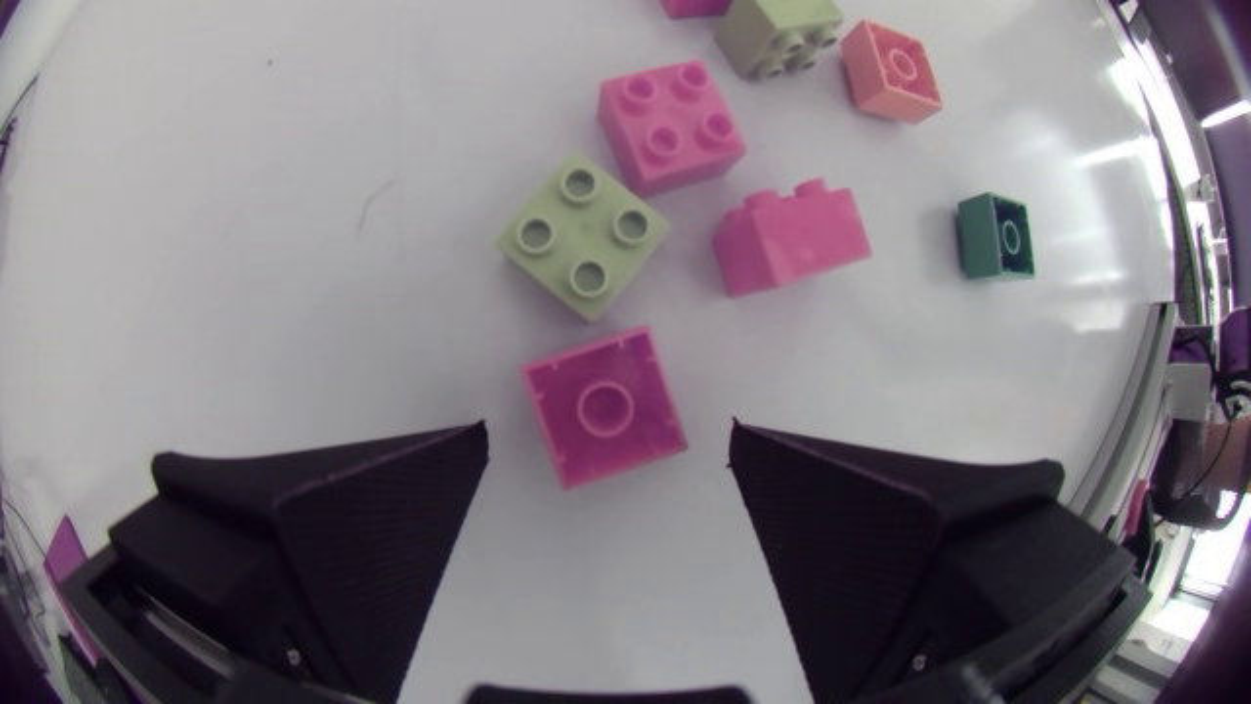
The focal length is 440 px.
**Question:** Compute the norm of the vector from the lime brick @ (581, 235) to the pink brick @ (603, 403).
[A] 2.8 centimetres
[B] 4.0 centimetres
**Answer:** B

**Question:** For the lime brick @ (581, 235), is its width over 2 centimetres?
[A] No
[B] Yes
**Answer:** B

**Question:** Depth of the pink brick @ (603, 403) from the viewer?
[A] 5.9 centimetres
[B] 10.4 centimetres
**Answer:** B

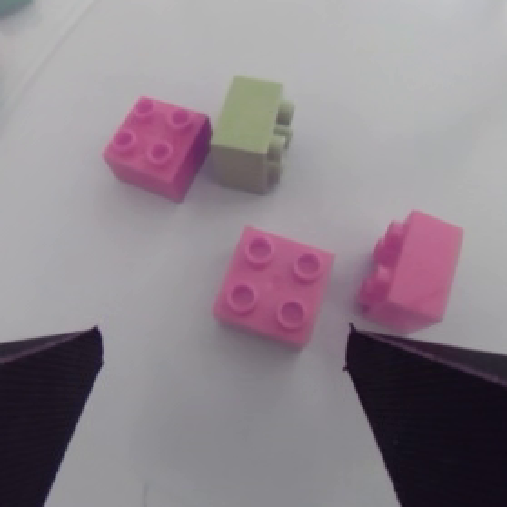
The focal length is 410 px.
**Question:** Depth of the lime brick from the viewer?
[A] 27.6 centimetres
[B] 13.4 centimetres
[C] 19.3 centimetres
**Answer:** B

